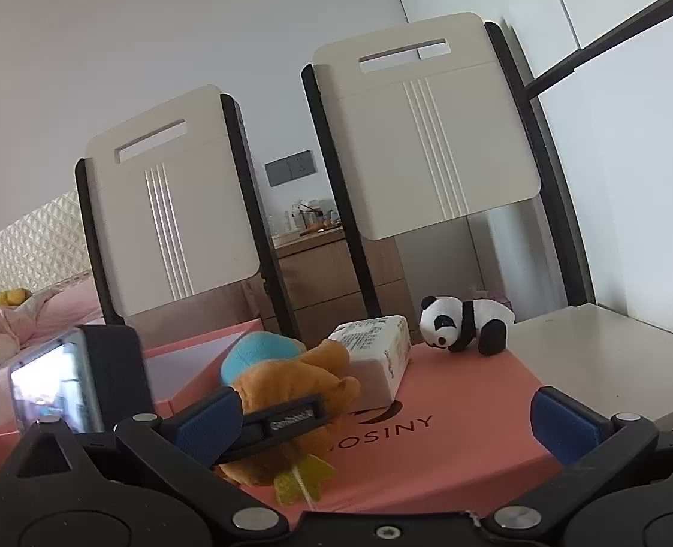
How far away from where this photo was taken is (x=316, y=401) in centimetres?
22.7

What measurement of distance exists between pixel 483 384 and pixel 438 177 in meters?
0.36

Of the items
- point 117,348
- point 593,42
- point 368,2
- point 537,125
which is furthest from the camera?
point 368,2

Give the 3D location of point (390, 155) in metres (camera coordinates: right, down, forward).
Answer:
(0.080, -0.179, 0.660)

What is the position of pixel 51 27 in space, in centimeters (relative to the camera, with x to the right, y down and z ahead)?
(-138.1, -113.4, 154.3)

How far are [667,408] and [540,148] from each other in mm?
465

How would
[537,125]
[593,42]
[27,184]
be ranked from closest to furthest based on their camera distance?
1. [593,42]
2. [537,125]
3. [27,184]

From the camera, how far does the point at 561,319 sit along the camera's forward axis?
22.87 inches

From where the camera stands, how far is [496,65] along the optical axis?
634mm

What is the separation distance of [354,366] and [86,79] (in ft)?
5.99

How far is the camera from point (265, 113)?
1.53 m

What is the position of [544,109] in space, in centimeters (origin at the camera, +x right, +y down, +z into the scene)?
(32.0, -26.2, 61.4)

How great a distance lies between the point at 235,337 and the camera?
665 millimetres

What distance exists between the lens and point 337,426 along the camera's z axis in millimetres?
409

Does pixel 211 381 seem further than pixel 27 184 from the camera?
No

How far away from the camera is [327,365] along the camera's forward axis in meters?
0.34

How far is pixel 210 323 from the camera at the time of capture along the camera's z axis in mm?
1133

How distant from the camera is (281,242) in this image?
122.9cm

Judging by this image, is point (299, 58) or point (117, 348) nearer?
point (117, 348)

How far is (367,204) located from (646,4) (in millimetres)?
473

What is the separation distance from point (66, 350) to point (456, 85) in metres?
0.66

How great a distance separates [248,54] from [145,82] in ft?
1.42

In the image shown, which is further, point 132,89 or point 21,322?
point 132,89
